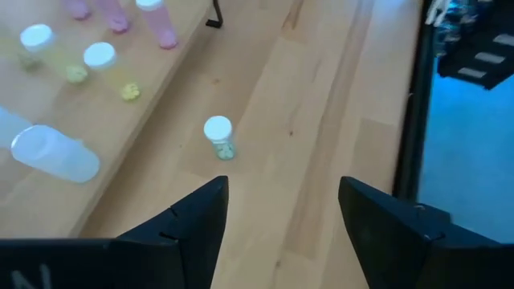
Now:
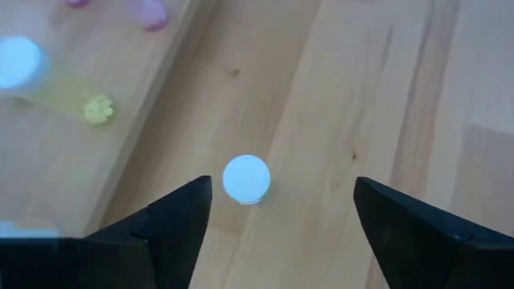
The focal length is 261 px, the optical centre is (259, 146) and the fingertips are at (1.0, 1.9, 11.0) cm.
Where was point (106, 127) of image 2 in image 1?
[133, 102]
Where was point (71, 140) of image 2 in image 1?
[110, 108]
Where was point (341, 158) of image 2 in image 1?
[283, 134]
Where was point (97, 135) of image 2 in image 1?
[126, 107]
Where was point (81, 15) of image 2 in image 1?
[121, 37]
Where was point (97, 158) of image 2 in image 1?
[126, 120]
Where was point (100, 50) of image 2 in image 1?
[132, 58]
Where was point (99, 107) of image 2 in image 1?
[131, 90]
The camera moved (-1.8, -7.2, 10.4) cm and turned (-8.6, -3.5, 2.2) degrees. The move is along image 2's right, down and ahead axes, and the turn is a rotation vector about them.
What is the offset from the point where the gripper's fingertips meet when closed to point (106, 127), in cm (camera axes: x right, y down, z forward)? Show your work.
In image 1: (133, 102)
Lens distortion: small
With the camera's turn undone = (133, 102) rotated by (8.6, 3.5, -2.2) degrees = (146, 67)
Shift in y = 67 − 127 = -60 px
Pixels from centre = 67 − 146 = -79 px
Depth = (focal length × move down − pixels from centre × move ahead) / shift = (261 × (-7.2) − (-79) × 10.4) / (-60) = (-1879.2 − (-821.6)) / (-60) = -1057.6 / (-60) = 17.6 cm
Right of the camera = (x − centre x) × depth / focal length = (106 − 259) × 17.6 / 261 = -10.3 cm
Down from the camera = (y − centre y) × depth / focal length = (127 − 146) × 17.6 / 261 = -1.3 cm
Offset = (right, down, depth) − fingertips = (-10.3, -1.3, 17.6) − (1.0, 1.9, 11.0) = (-11.3, -3.2, 6.6) cm
Would the fingertips close on that exact spot? no
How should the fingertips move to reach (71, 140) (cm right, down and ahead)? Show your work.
In image 1: (110, 108)
Lens distortion: small
With the camera's turn undone = (110, 108) rotated by (8.6, 3.5, -2.2) degrees = (124, 74)
Shift in y = 74 − 140 = -66 px
Pixels from centre = 74 − 146 = -72 px
Depth = (focal length × move down − pixels from centre × move ahead) / shift = (261 × (-7.2) − (-72) × 10.4) / (-66) = (-1879.2 − (-748.8)) / (-66) = -1130.4 / (-66) = 17.1 cm
Right of the camera ≈ -12.5 cm
Down from the camera ≈ -0.4 cm
Offset = (right, down, depth) − fingertips = (-12.5, -0.4, 17.1) − (1.0, 1.9, 11.0) = (-13.5, -2.3, 6.1) cm
Would the fingertips close on that exact spot? no
